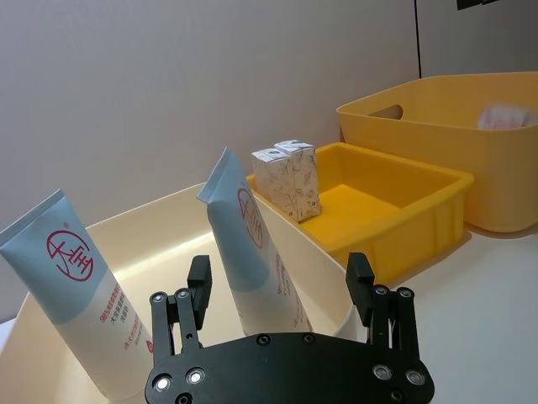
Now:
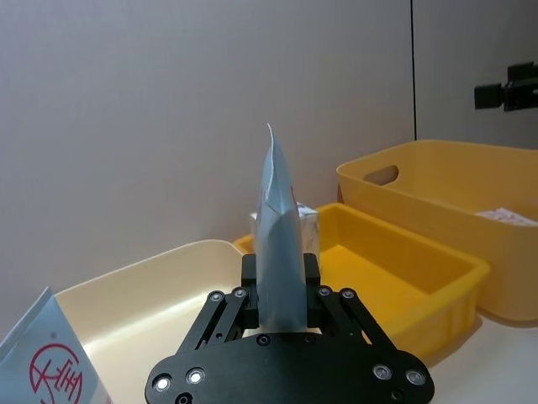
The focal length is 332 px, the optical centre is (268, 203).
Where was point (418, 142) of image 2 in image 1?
[422, 80]
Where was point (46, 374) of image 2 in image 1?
[61, 250]
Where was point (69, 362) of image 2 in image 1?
[81, 247]
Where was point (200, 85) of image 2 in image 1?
[196, 28]
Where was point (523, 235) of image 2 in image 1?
[504, 141]
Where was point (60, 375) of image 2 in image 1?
[74, 255]
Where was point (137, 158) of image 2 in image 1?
[142, 103]
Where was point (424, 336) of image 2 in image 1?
[408, 243]
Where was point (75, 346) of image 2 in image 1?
[86, 238]
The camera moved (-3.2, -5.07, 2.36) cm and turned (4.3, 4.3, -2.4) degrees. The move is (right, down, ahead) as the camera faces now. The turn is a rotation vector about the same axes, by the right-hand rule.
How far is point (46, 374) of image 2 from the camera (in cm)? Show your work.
Same point in image 1: (61, 250)
Lens distortion: small
Corrected for the turn = (61, 250) rotated by (-4.3, -4.3, 2.4) degrees = (19, 269)
Disparity in y = 269 - 374 = -105 px
Pixels from centre = 269 - 203 = 66 px
Depth = (focal length * move down - pixels from centre * move ahead) / disparity = (332 * (-5.07) - 66 * 2.36) / (-105) = (-1683.24 - 155.76) / (-105) = -1839 / (-105) = 17.5 cm
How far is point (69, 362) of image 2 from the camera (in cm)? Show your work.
Same point in image 1: (81, 247)
Lens distortion: small
Corrected for the turn = (81, 247) rotated by (-4.3, -4.3, 2.4) degrees = (42, 266)
Disparity in y = 266 - 362 = -96 px
Pixels from centre = 266 - 203 = 63 px
Depth = (focal length * move down - pixels from centre * move ahead) / disparity = (332 * (-5.07) - 63 * 2.36) / (-96) = (-1683.24 - 148.68) / (-96) = -1831.92 / (-96) = 19.1 cm
